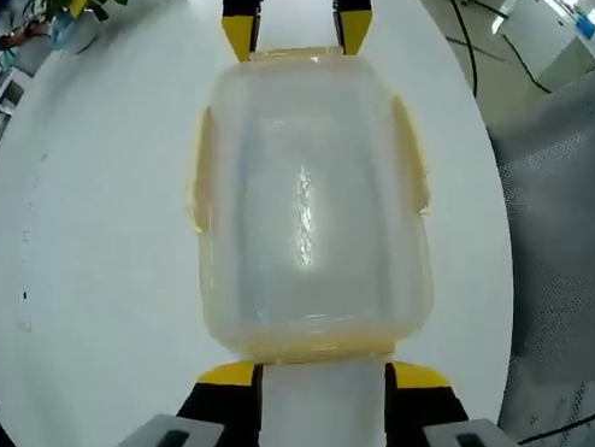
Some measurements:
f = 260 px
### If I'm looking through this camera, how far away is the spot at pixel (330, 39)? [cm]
Depth: 24.6 centimeters.

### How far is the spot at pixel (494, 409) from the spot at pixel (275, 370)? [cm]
approx 21.4 centimeters

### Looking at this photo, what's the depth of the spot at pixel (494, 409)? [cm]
About 13.6 centimeters from the camera.

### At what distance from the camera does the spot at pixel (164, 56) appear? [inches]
The spot at pixel (164, 56) sits about 10.4 inches away.

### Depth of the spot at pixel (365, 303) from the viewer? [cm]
Around 17.2 centimeters.

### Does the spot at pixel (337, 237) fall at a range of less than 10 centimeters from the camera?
No

